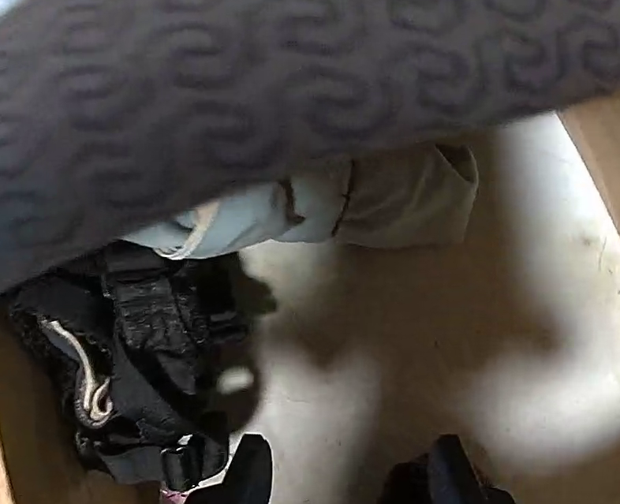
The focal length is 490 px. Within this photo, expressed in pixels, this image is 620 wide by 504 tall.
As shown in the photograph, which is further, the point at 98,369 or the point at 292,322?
the point at 292,322

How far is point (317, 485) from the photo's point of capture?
163mm

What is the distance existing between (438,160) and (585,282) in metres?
0.079

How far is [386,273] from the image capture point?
18.3 cm

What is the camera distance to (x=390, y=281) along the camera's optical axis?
18.2 centimetres

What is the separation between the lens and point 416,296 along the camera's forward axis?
0.179m

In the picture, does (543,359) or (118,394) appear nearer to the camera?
(118,394)

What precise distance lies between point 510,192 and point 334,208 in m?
0.082

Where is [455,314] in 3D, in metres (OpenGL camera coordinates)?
(0.054, -0.023, -0.174)

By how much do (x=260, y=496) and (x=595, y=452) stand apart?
13.0 centimetres

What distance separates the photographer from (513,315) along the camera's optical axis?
0.170 m

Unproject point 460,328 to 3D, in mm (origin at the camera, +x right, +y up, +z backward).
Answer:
(56, -28, -172)

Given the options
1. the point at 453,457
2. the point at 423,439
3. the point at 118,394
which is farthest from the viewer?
the point at 423,439

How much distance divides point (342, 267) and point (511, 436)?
0.298 ft

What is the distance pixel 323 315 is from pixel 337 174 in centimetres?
6.1

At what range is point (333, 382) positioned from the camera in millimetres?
174

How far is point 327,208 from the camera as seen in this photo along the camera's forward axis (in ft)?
0.487

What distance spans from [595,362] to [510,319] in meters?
0.039

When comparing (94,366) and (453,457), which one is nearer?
(453,457)

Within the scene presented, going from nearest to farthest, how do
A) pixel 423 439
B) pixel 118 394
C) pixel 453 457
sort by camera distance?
pixel 453 457
pixel 118 394
pixel 423 439

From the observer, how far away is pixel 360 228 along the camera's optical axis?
6.37 inches

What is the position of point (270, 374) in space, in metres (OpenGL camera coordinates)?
(-0.015, -0.046, -0.179)

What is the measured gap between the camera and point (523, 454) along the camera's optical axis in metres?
0.154
